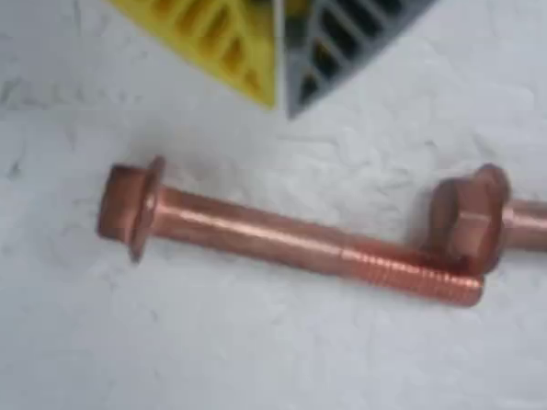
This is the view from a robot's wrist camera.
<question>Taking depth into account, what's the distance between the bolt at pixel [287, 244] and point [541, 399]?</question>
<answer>10.3 centimeters</answer>
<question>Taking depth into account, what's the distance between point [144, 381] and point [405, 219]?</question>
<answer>11.2 centimeters</answer>
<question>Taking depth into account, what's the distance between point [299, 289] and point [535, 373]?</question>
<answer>8.7 centimeters</answer>
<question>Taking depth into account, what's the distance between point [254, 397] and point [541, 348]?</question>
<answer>10.3 centimeters</answer>
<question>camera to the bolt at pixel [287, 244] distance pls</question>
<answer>13.8 centimeters</answer>
